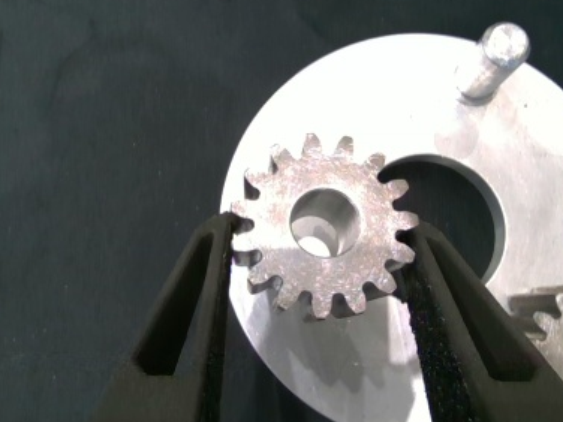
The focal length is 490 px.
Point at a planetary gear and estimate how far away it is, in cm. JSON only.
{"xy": [295, 214], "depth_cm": 11.4}
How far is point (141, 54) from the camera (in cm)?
17.2
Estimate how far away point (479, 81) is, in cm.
15.1
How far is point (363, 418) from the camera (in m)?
0.152
